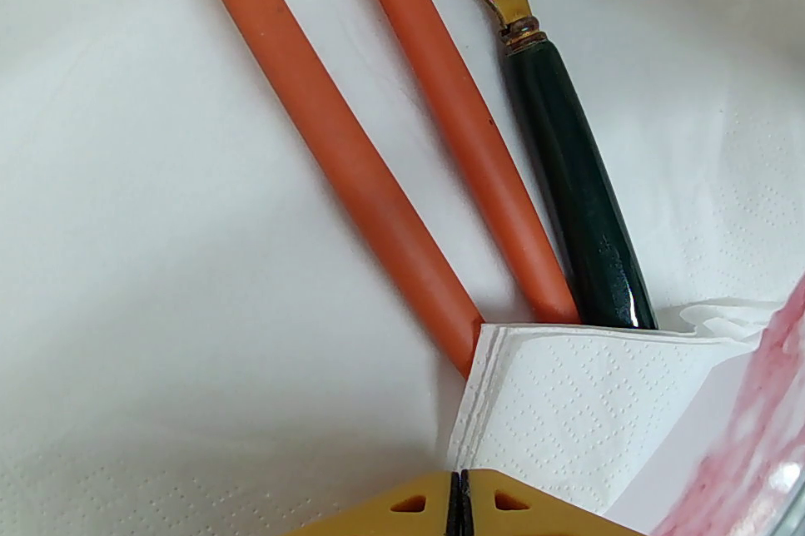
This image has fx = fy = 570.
Horizontal direction for moving the gold-bladed knife @ (582, 183) to the paper napkin @ (147, 284)? (left/right)
Answer:
left
Direction in the image for moving the paper napkin @ (147, 284) to the gold-bladed knife @ (582, 183)? Answer up or down.
Answer:
up
